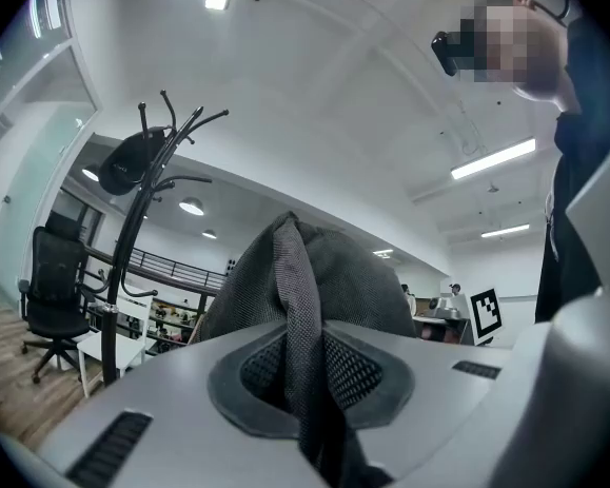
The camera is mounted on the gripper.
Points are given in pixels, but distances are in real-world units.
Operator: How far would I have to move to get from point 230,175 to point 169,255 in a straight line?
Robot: 5.58 metres
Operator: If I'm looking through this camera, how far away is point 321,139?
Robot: 2.17 metres
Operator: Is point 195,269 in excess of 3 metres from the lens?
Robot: yes
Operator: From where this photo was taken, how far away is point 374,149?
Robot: 2.43 metres
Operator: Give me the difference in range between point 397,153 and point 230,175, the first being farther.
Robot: 0.91 metres
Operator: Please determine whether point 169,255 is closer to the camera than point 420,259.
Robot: no
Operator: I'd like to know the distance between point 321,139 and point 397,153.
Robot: 1.43 metres
